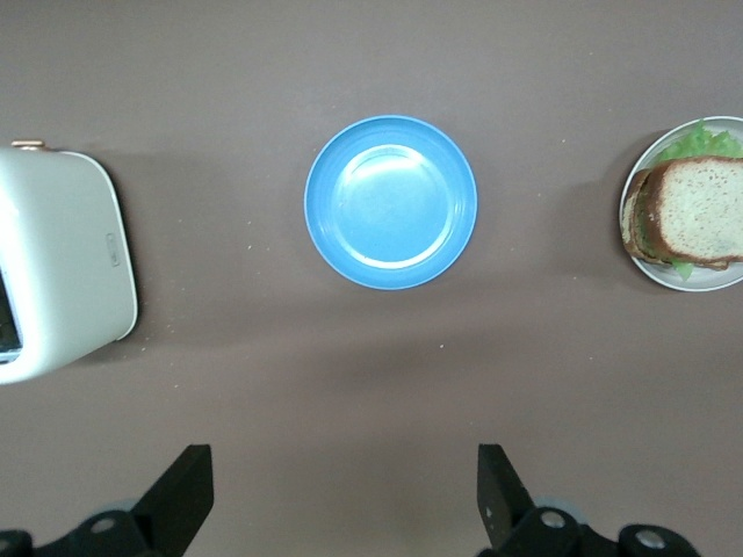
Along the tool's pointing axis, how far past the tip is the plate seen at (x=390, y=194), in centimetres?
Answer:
37.9 centimetres.
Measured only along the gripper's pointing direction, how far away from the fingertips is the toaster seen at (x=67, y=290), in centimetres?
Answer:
27.7 centimetres.
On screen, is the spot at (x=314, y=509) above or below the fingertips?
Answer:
Below.
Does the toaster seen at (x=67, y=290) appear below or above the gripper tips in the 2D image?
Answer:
Above.
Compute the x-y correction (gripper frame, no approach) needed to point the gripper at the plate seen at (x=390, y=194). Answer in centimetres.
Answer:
Right by 2.8 centimetres, up by 13.5 centimetres.
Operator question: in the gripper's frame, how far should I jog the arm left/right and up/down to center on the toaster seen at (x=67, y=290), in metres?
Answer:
Left by 0.292 metres, up by 0.031 metres.
